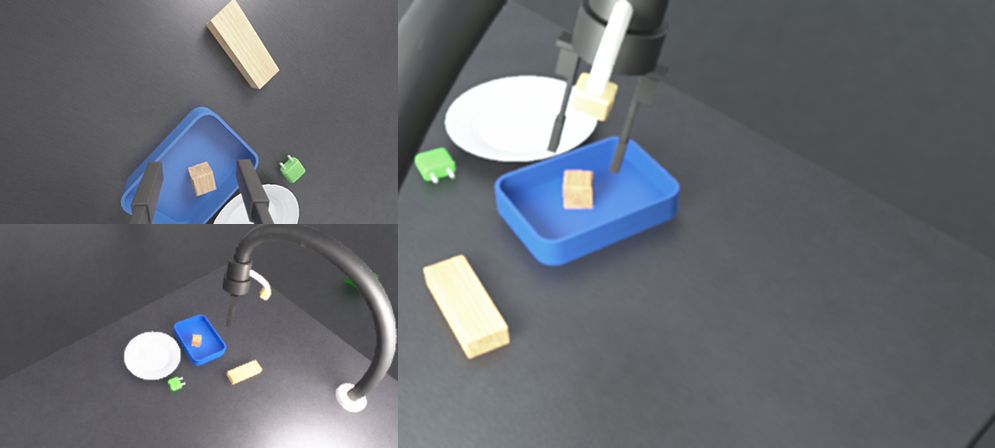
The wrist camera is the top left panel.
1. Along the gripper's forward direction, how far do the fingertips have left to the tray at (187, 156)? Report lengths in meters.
Approximately 0.118 m
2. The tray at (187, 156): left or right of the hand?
Left
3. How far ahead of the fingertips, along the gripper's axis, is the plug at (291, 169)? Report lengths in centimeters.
Approximately 14.4 cm
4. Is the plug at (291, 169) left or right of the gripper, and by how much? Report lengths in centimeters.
Right 16.3 cm
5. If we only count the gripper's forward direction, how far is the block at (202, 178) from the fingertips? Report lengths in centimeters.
Approximately 9.0 cm
